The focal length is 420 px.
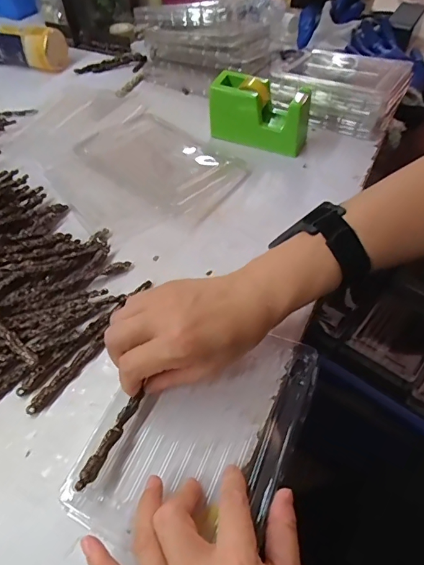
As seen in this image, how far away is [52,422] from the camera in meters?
0.35

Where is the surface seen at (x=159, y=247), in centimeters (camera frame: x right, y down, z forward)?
(-5.8, -3.8, 46.4)

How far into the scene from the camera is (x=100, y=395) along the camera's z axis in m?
0.36

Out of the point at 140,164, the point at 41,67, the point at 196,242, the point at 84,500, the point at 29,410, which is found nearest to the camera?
the point at 84,500

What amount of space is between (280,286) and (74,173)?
343 mm

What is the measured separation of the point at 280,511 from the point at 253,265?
17.8 centimetres

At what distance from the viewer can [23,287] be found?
1.417ft

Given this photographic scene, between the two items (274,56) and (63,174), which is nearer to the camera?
(63,174)

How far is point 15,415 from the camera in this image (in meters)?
0.35

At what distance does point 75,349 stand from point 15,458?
3.81 inches

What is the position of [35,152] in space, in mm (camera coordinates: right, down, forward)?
(-242, -178, 584)

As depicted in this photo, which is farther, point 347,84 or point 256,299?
point 347,84

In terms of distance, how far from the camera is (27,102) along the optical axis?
67.4 cm

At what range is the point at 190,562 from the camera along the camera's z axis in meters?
0.24

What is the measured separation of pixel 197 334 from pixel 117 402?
0.299ft

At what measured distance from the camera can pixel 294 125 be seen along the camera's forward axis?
539 mm

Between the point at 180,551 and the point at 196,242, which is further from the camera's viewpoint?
the point at 196,242

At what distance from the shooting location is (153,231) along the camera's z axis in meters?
0.47

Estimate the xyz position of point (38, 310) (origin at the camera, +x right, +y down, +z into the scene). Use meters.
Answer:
(-0.163, 0.026, 0.399)

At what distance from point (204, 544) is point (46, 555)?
115 millimetres

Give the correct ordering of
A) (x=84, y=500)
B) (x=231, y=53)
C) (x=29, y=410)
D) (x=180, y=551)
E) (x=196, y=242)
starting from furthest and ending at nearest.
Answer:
1. (x=231, y=53)
2. (x=196, y=242)
3. (x=29, y=410)
4. (x=84, y=500)
5. (x=180, y=551)

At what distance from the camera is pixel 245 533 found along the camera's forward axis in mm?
251

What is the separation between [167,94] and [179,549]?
0.64 metres
